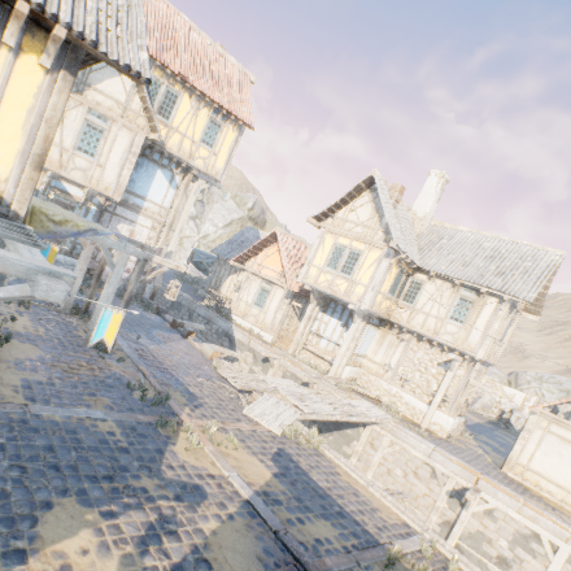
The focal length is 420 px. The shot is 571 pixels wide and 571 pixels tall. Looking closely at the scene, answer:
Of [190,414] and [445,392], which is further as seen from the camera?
[445,392]

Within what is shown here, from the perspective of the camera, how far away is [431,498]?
53.6ft

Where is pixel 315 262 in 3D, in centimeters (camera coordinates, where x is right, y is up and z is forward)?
(145, 111, 2169)

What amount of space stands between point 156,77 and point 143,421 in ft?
49.8

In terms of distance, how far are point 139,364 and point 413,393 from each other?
14815mm

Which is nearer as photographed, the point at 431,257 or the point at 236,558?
the point at 236,558

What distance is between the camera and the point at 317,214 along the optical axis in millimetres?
21350

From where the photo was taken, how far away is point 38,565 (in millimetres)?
4023

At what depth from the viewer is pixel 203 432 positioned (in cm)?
875

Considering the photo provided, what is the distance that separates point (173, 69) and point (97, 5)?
12.0m

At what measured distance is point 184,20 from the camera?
64.1ft

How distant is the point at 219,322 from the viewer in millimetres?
24161

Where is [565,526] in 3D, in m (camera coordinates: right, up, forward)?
(9.02, -7.89, 14.16)

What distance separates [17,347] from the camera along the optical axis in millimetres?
8757

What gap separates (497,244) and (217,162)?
1443 centimetres

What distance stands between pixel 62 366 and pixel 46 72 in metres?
5.93

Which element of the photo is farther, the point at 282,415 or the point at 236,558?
the point at 282,415

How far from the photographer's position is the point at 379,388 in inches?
864

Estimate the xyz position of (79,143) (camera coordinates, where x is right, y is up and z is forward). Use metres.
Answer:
(-8.20, 5.61, 16.02)

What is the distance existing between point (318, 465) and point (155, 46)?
1719 cm

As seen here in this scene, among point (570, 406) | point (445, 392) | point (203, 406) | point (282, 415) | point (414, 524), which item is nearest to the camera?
point (414, 524)

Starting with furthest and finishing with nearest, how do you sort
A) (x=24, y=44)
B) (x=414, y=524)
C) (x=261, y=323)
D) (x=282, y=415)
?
(x=261, y=323) → (x=282, y=415) → (x=414, y=524) → (x=24, y=44)

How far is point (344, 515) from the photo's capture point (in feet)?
26.9
